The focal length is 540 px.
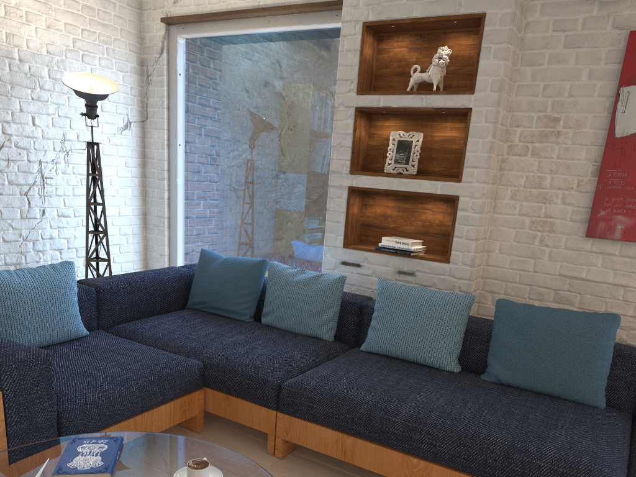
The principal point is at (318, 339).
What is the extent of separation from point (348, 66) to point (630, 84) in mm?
1456

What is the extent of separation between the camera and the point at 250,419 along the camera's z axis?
2.64 meters

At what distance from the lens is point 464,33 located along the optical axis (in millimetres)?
2911

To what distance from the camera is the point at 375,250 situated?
3.26 metres

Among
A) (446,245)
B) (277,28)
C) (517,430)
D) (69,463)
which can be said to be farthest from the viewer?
(277,28)

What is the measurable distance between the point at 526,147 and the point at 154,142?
2775mm

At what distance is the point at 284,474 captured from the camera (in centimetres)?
246

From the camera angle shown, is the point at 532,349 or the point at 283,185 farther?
the point at 283,185

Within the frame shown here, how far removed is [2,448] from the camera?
6.14ft

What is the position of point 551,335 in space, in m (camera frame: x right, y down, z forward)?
(1.06, -0.02, 2.45)

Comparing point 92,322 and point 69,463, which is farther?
point 92,322

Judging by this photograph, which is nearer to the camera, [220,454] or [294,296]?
[220,454]

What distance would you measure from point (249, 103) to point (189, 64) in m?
0.63

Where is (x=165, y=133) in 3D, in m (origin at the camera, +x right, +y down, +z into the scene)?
(-1.17, -1.58, 4.15)

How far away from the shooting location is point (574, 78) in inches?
106

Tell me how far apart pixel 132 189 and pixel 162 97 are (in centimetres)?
73

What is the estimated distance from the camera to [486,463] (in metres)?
2.04

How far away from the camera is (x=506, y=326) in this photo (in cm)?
257

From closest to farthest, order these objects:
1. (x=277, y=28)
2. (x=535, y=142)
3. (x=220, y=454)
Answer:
(x=220, y=454), (x=535, y=142), (x=277, y=28)

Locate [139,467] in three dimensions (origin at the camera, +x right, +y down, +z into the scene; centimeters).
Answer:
(-55, 39, 166)

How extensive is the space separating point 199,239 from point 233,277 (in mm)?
1143

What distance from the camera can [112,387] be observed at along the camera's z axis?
7.48ft

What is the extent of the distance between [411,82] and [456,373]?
1628 millimetres
